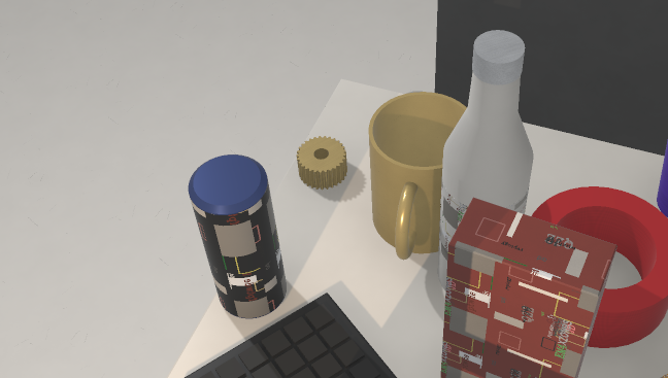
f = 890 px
Question: What distance separates the bottle at [487, 140] from the camera (mm)? Answer in JSON.
Answer: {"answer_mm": 553}

Question: What distance separates the mug at [410, 142] from the camera (mm)? Answer in JSON.
Answer: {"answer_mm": 722}

Question: What distance separates the can at [239, 234] from the camera (mm)? Answer in JSON.
Answer: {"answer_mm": 596}

Question: What distance separates the gear at [322, 163] from the camera (mm)? Answer in JSON.
Answer: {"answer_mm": 748}

Question: What distance separates the spot at [381, 336] from the camera (mm)? Answer in JSON.
Answer: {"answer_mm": 661}

